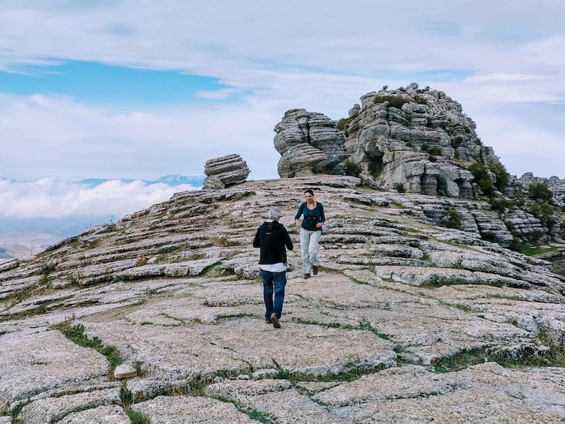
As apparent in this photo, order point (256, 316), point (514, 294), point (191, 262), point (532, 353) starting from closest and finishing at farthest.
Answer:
point (532, 353)
point (256, 316)
point (514, 294)
point (191, 262)

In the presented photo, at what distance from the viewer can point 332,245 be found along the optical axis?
21141 mm

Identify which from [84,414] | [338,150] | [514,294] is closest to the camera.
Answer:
[84,414]

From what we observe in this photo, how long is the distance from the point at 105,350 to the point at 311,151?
125 ft

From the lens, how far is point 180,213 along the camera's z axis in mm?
29755

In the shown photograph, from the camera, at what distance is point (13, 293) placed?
73.9 feet

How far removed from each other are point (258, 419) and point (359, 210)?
22.3 meters

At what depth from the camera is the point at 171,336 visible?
399 inches

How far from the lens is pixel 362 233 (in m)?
22.7

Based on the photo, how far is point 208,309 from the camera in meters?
12.8

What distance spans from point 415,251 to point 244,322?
35.6ft

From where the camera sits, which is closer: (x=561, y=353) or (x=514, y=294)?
(x=561, y=353)

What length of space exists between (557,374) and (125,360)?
8.25m

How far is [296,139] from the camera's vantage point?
4870 cm

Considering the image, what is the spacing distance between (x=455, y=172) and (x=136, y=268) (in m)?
60.7

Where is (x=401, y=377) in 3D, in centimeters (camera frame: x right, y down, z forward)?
(207, 291, 805)

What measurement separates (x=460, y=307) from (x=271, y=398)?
8169 millimetres

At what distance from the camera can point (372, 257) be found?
18.9m

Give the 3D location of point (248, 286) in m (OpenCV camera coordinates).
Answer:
(-1.21, 2.63, 15.81)

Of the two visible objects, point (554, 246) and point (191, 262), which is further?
point (554, 246)

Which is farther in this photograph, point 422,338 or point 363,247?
point 363,247

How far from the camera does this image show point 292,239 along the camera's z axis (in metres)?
22.3

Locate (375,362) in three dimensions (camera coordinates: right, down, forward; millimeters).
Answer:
(1779, 2892, 8799)
